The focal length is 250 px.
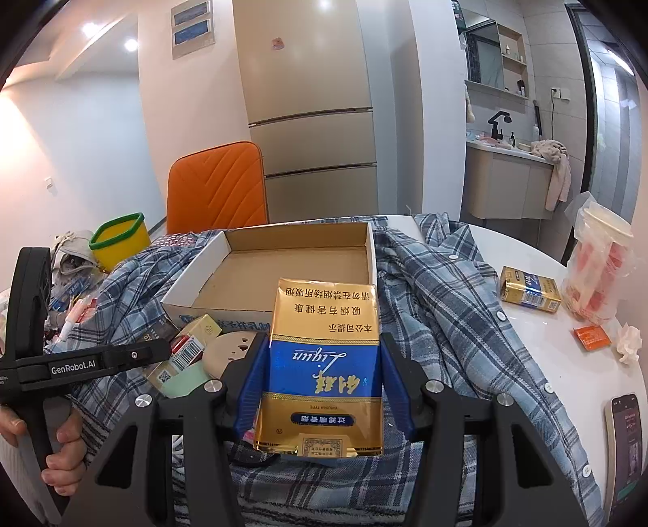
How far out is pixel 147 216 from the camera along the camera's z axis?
2686 millimetres

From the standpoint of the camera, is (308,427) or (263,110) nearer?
(308,427)

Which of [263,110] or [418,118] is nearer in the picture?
[263,110]

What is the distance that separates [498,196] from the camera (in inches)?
43.08

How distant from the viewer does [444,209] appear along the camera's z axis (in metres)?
1.165

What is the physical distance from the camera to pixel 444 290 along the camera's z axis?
0.739ft

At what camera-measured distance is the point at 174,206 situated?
622mm

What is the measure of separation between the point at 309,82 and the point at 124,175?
2776mm

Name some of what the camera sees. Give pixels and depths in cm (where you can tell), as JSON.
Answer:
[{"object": "yellow tub", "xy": [120, 241], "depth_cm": 36.5}, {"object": "phone", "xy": [626, 438]}, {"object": "plastic bag", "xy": [600, 268]}, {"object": "open cardboard box", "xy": [284, 260], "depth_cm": 36.3}]

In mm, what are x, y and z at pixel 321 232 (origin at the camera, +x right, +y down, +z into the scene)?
(-4, -60, 368)

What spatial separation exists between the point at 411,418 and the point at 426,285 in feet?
0.643

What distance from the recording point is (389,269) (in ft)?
1.008

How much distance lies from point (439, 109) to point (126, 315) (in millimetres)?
1304

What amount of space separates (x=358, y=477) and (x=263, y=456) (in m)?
0.072

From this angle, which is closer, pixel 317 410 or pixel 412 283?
pixel 317 410

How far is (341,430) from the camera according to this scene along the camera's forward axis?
0.088 metres

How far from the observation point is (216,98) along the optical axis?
1.163m

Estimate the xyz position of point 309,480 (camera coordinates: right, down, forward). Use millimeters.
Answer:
(-9, 136, 121)
